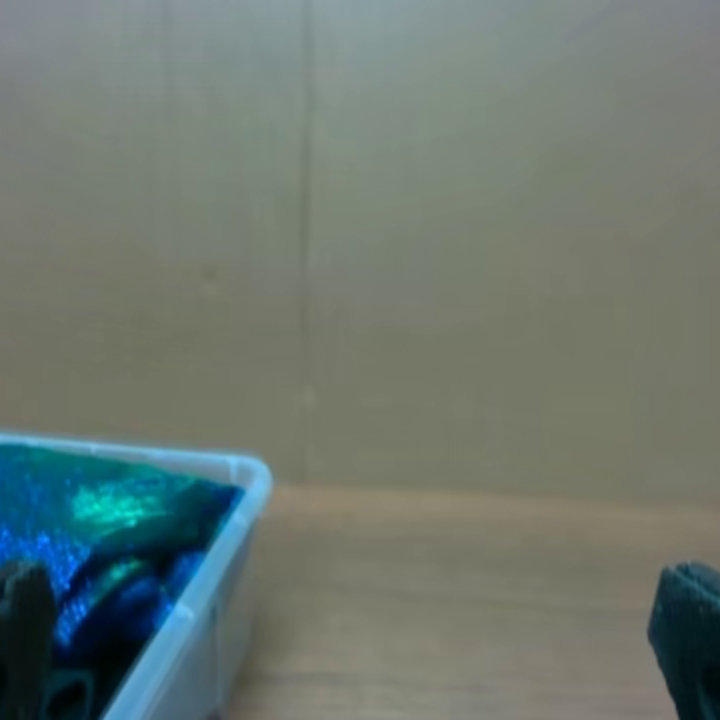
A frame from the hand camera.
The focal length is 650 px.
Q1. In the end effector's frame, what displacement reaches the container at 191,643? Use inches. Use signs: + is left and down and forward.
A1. (3, 7, 6)

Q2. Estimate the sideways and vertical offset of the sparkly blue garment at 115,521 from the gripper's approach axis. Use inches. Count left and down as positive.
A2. (5, 6)

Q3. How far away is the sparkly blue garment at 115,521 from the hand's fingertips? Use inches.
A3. 11

